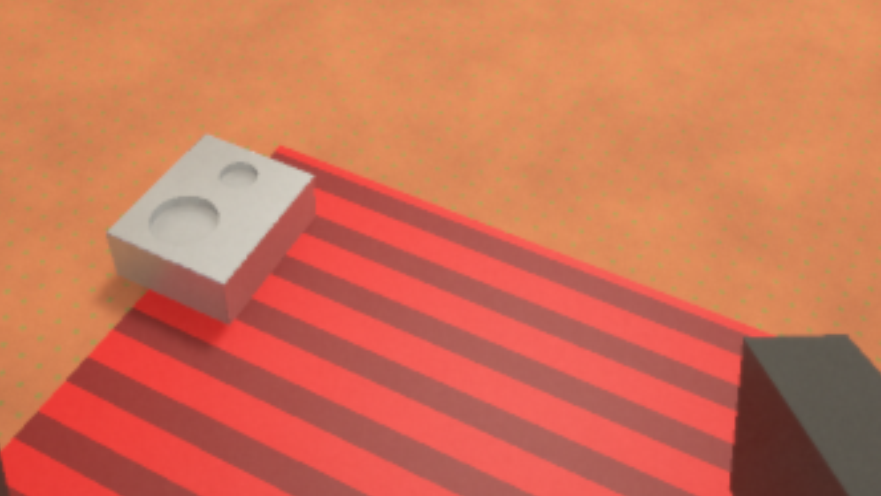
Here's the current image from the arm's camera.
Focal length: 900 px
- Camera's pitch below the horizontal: 49°
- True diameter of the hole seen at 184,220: 1 in
